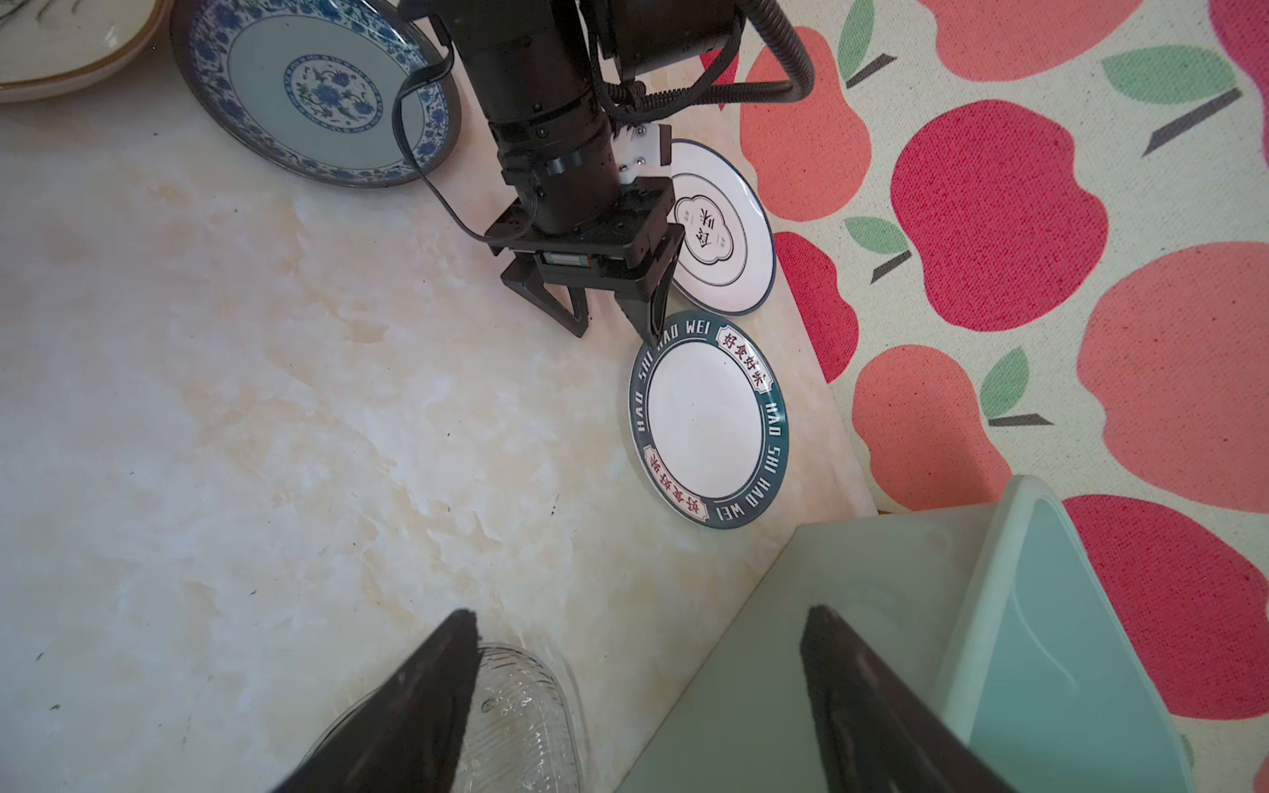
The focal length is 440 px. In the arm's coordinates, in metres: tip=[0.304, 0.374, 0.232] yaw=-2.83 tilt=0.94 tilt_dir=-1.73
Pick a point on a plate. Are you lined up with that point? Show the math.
Plate: at (707, 403)
Spot straight below the gripper: (445, 577)
Error right in the image ≈ 0.211 m
Error up in the image ≈ 0.133 m
Image right, in the arm's axes = (cos(yaw), sin(yaw)) = (cos(-2.83), sin(-2.83)) = (-0.952, -0.307)
Image up, in the arm's axes = (-sin(yaw), cos(yaw)) = (0.307, -0.952)
Move = error right × image right + error up × image up = 0.211 × (-0.952, -0.307) + 0.133 × (0.307, -0.952) = (-0.160, -0.191) m
Goal = tip + move = (0.304, 0.374) + (-0.160, -0.191) = (0.144, 0.183) m
Length of the move = √((-0.160)² + (-0.191)²) = 0.249 m
Lined up (within 0.02 m)? 0.249 ≥ 0.02, so no
